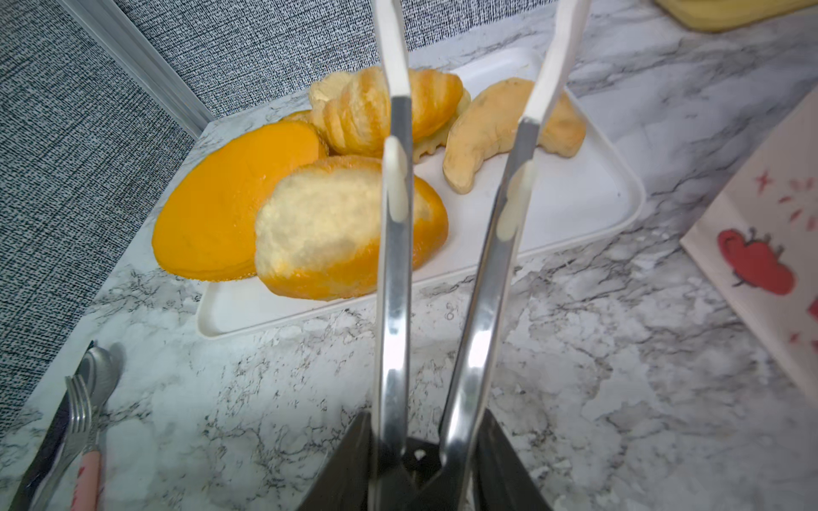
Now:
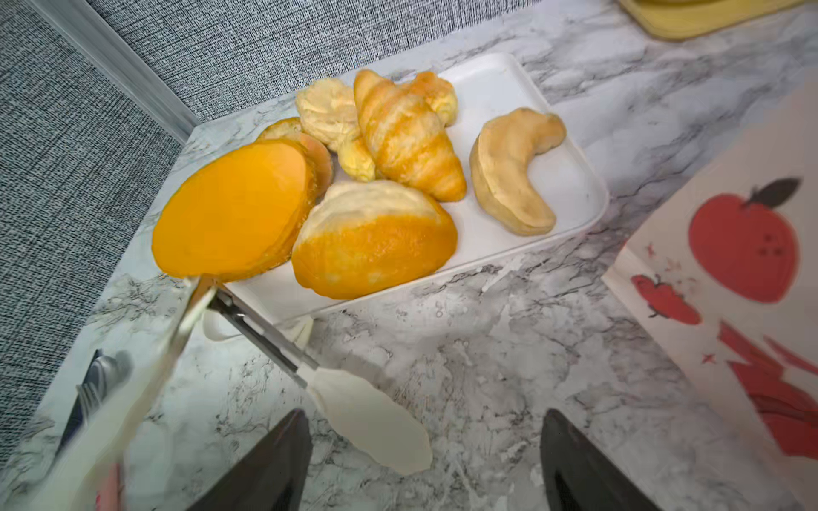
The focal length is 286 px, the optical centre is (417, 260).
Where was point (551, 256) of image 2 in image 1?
[577, 256]
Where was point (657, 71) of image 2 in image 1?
[694, 63]
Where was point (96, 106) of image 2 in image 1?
[112, 98]
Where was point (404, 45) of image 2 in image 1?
[420, 43]
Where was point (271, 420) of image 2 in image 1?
[262, 425]
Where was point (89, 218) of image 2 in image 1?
[98, 208]
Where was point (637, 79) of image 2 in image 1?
[671, 71]
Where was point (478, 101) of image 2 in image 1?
hidden
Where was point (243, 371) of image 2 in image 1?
[237, 369]
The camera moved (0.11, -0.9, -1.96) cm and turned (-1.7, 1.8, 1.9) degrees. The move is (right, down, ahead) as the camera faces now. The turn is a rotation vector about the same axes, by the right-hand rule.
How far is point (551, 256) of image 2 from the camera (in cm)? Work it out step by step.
Match in image 1: (577, 256)
Lens distortion: small
Without the rotation = (577, 256) rotated by (1.7, -1.8, -1.9) degrees = (565, 243)
Parallax in x = 565 − 551 = 14 px
Pixels from centre = 565 − 417 = 148 px
Depth = (focal length × move right − pixels from centre × move ahead) ÷ parallax = (286 × 0.11 − 148 × (-1.96)) ÷ 14 = (31.46 − (-290.08)) ÷ 14 = 321.54 ÷ 14 = 23.0 cm
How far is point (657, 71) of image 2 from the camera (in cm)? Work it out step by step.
Match in image 1: (694, 63)
Lens distortion: small, but non-square pixels can throw off triangulation
Depth ≈ 27.7 cm
